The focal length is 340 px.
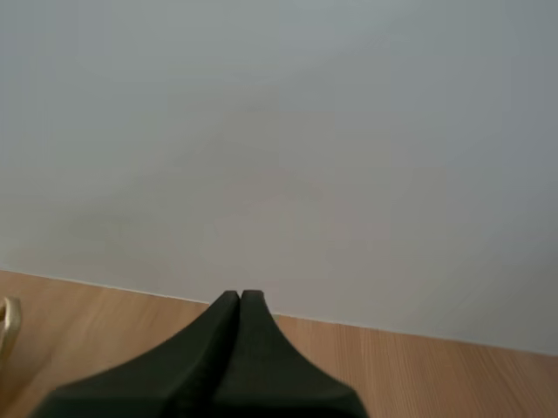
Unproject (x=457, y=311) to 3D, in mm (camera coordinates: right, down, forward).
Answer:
(216, 122, 411)

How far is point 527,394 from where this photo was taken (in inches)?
15.13

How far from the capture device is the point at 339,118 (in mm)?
301

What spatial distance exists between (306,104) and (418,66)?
0.312ft

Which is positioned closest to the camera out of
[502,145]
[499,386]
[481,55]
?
[481,55]

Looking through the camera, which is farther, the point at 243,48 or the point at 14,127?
the point at 14,127

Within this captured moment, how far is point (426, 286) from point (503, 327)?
0.123m

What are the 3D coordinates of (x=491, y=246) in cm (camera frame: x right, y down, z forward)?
(22.4, 3.6, 35.6)

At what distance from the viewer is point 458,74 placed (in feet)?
0.892

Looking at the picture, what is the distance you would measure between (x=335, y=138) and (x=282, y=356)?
10.41 inches

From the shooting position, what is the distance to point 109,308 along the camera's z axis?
1.401ft

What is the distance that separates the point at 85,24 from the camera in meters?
0.279

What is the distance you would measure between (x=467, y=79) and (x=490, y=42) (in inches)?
1.14

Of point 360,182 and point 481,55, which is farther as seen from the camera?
point 360,182

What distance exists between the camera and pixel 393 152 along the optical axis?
31.3 centimetres

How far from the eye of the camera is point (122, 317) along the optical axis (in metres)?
0.418

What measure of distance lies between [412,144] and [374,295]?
0.194m

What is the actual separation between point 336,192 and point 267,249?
10.8 cm

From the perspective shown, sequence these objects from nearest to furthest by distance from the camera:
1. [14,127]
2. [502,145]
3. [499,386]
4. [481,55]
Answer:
[481,55] → [502,145] → [14,127] → [499,386]

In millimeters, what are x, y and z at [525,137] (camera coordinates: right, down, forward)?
(214, -66, 293)

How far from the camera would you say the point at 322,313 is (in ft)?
1.440

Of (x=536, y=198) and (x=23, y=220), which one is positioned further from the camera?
(x=23, y=220)

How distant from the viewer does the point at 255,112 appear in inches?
12.05
